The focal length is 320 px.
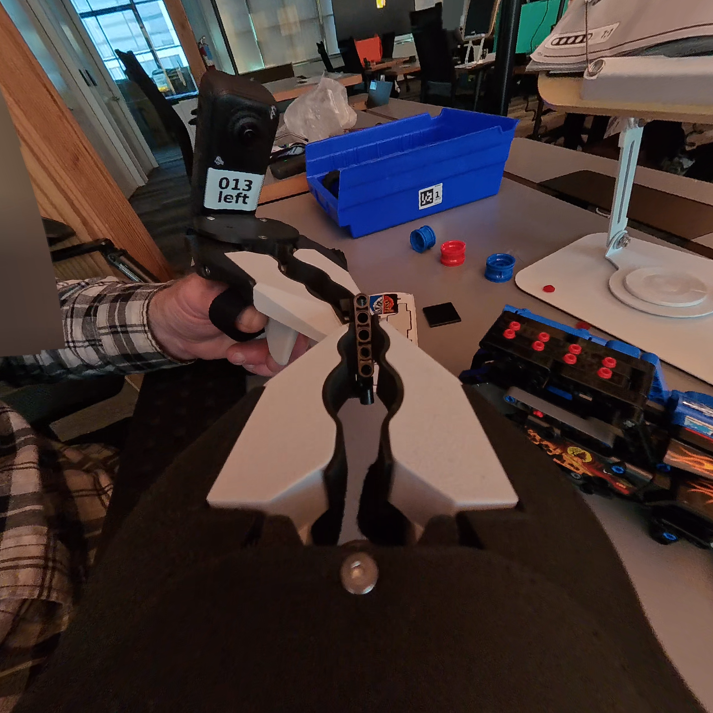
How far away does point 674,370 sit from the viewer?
0.798 ft

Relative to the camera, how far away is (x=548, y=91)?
276 millimetres

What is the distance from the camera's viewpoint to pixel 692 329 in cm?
26.2

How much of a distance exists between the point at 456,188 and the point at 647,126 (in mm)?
2132

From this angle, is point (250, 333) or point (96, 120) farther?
point (96, 120)

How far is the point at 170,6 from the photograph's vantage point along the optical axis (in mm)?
3430

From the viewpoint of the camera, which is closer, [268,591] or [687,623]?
[268,591]

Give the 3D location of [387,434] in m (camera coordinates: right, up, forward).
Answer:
(0.008, -0.019, 0.078)

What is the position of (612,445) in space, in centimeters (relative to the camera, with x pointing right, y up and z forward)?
(12.9, -4.5, 15.6)

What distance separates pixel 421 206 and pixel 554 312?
0.282m

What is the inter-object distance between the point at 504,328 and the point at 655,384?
0.262 ft

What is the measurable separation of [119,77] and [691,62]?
6669 mm

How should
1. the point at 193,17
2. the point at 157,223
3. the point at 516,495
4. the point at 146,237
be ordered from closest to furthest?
the point at 516,495
the point at 146,237
the point at 157,223
the point at 193,17

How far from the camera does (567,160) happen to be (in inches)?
23.03

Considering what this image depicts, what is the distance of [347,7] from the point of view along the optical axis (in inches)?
187.94

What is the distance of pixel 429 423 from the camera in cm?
8.1

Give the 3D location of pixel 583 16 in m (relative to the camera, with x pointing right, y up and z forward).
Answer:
(0.191, 0.285, 0.258)

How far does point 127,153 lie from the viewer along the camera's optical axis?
4.092m

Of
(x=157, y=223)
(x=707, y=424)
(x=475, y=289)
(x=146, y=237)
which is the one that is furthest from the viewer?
(x=157, y=223)

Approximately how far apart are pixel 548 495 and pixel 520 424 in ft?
0.408

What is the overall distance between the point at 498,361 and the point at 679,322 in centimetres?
19.7

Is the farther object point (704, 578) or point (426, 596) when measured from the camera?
point (704, 578)

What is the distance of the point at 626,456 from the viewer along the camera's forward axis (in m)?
0.152
